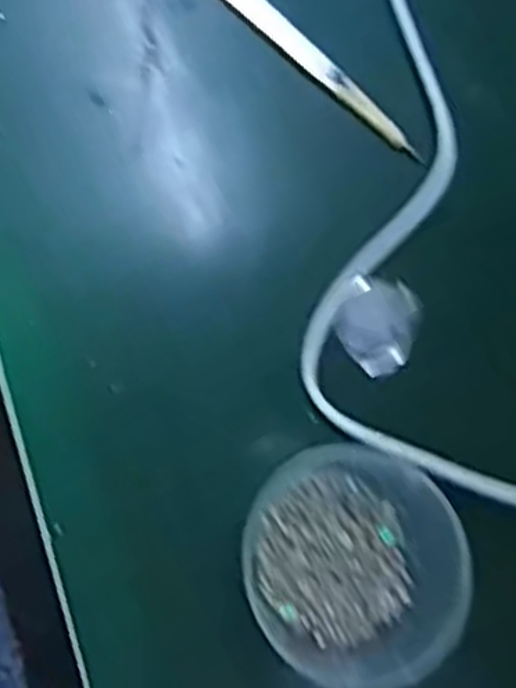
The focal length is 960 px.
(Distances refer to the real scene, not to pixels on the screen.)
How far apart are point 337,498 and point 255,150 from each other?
123 mm

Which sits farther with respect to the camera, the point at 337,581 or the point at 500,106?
the point at 500,106

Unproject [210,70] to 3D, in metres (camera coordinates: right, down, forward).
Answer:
(-0.017, -0.101, 0.345)

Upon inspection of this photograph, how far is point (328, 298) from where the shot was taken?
348 millimetres

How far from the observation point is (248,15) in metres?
0.35

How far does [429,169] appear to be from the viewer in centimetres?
35.1

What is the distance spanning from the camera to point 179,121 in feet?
1.12

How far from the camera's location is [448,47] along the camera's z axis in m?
0.36

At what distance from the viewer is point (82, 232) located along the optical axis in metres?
0.34

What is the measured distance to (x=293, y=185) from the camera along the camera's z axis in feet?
1.15

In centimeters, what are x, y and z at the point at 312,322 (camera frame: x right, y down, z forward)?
(1.9, -0.9, 34.7)

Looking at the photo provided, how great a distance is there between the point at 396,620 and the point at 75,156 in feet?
0.61

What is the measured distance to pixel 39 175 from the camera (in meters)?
0.34

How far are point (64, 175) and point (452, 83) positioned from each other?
5.93 inches

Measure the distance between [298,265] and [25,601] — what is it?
286mm

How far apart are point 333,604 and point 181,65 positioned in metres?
0.19

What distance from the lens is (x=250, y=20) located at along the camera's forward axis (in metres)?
0.35

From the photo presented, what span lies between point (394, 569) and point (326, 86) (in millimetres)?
167

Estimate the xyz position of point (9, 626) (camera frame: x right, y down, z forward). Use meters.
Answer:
(-0.127, 0.141, 0.505)
